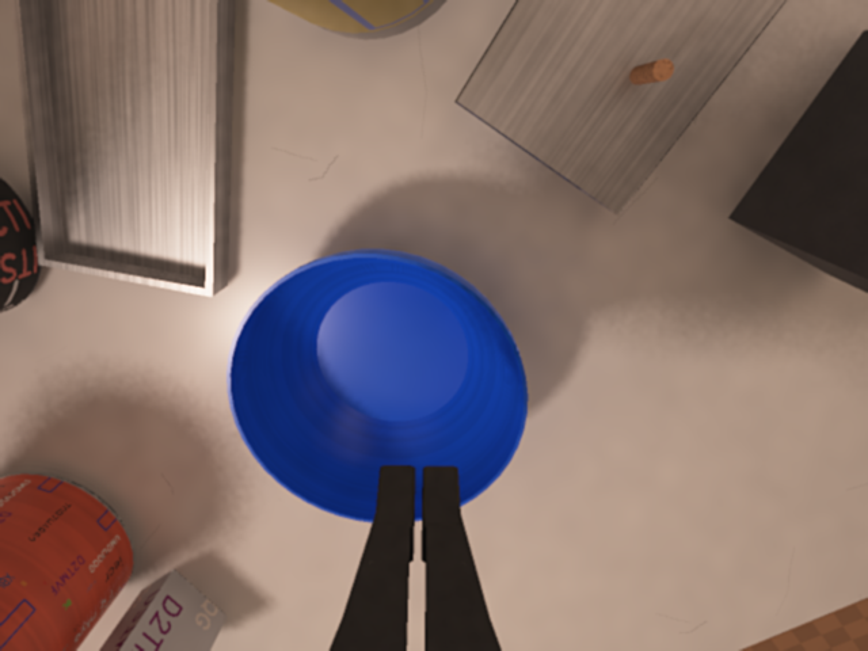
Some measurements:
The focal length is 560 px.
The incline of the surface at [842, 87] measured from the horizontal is 90°.
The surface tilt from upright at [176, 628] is 0°.
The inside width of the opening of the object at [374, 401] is 8.2 centimeters.
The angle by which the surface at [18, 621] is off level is 90°.
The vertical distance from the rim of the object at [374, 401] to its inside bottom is 3.2 centimeters.
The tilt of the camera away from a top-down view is 22°.
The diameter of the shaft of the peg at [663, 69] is 0.4 centimeters.
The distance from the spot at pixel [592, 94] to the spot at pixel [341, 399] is 12.2 centimeters.
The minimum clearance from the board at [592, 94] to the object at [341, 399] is 3.7 centimeters.
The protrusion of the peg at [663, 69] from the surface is 2.0 centimeters.
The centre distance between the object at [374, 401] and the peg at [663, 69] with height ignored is 10.7 centimeters.
